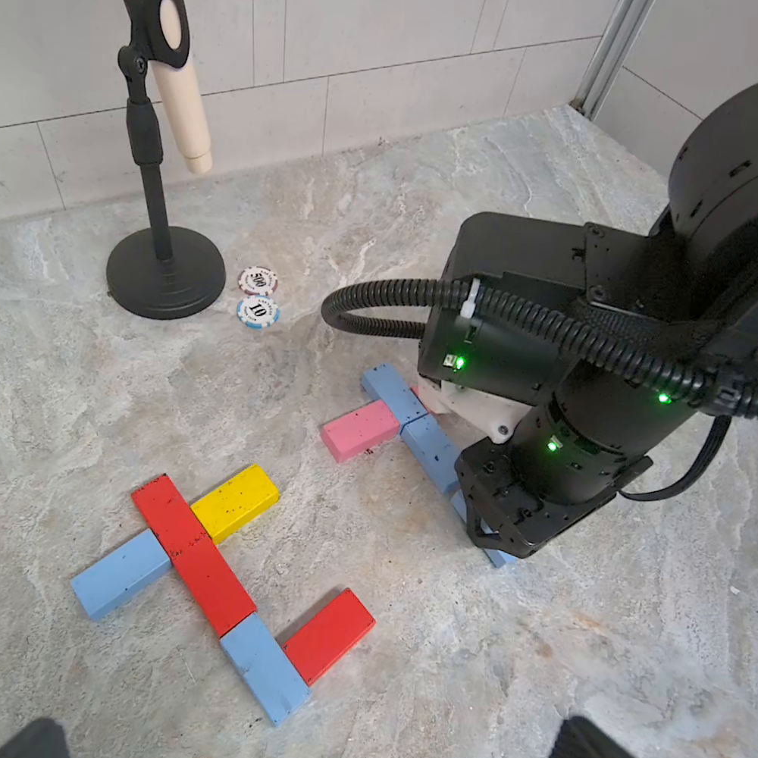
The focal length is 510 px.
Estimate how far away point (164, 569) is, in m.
0.35
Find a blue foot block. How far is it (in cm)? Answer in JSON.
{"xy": [386, 387], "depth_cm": 44.5}
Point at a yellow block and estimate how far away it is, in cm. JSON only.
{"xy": [244, 497], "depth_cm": 37.9}
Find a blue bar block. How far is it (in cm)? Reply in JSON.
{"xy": [431, 447], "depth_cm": 41.9}
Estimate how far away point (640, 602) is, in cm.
38.1
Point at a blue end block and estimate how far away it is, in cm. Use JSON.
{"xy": [259, 659], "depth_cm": 32.2}
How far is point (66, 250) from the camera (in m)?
0.52
